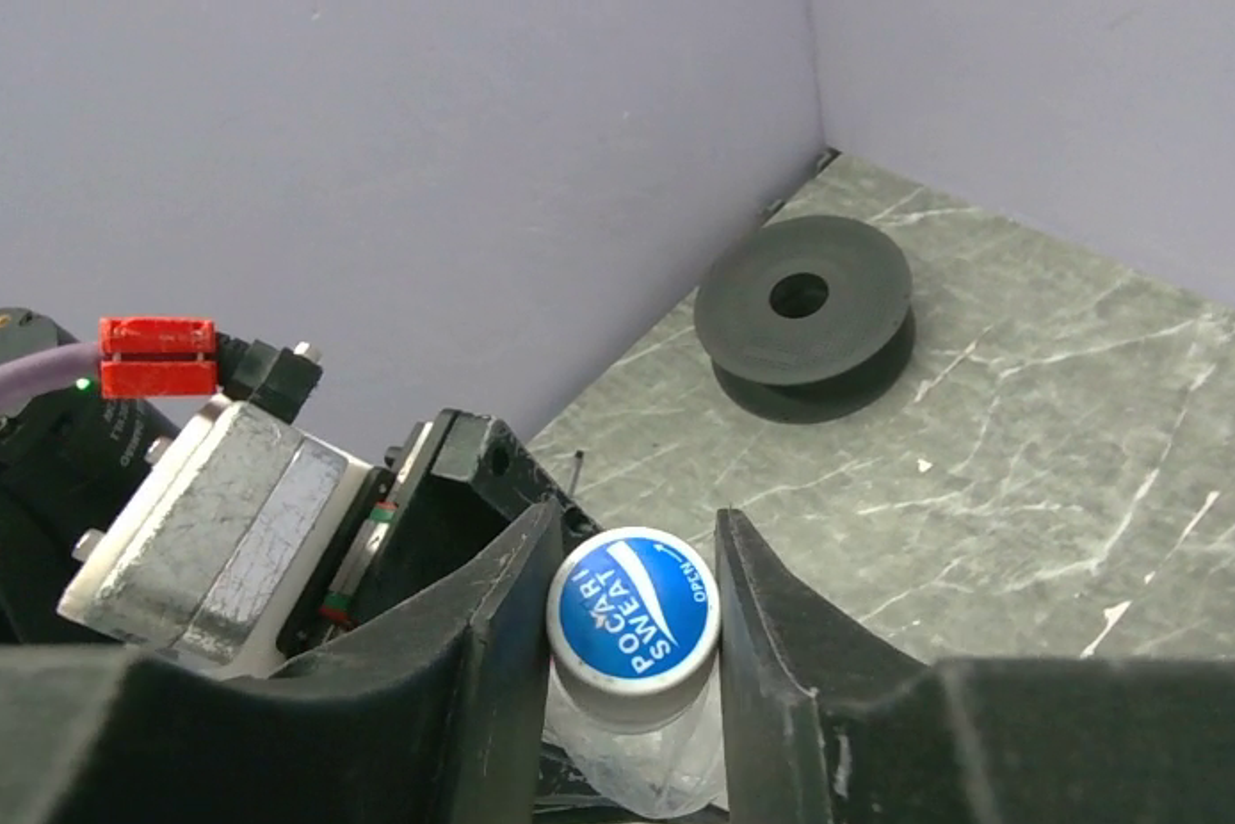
Any idea which is longer in real life, the blue-and-white label or the black round disc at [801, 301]? -> black round disc
To move the blue-and-white label at [634, 604] onto the spot where the black round disc at [801, 301] is, which way and how far in camera left/right, up/down and forward/back? Give it in centimeters. Use signs: + is right and up and forward. -> (13.1, 14.2, 60.4)
